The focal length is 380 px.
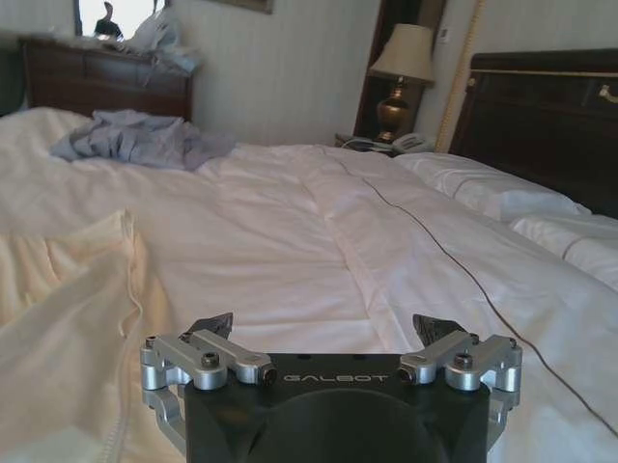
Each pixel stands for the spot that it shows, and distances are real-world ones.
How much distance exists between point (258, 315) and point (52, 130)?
1234 millimetres

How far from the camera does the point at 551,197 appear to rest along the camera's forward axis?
4.537 ft

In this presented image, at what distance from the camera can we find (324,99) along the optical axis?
367.8 centimetres

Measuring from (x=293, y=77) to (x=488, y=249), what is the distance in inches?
125.72

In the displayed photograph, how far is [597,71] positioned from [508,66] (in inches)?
18.17

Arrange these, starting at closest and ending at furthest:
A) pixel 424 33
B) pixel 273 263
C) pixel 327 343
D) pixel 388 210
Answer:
1. pixel 327 343
2. pixel 273 263
3. pixel 388 210
4. pixel 424 33

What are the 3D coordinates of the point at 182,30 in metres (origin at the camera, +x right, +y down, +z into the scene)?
(-1.047, -1.730, 3.193)

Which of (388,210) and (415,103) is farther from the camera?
(415,103)

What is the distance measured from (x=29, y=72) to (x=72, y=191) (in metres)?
2.577

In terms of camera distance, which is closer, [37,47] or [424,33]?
[424,33]

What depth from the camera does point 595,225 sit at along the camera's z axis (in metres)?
1.077

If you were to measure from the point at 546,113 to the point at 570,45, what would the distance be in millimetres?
276

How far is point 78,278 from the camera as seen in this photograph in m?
0.491

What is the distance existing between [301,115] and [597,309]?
338.8cm

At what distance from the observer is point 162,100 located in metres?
2.944

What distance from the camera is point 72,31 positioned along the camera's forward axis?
9.874ft

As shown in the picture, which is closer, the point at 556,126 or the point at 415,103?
the point at 556,126

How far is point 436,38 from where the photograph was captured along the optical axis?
2492 mm

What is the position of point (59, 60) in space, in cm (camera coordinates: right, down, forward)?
(-176.2, -124.5, 269.0)

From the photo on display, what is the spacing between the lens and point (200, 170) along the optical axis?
3.971ft

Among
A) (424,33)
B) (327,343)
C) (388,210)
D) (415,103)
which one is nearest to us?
(327,343)

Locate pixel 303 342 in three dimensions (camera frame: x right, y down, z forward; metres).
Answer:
(-0.002, 0.144, 0.498)

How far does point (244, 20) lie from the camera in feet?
10.712
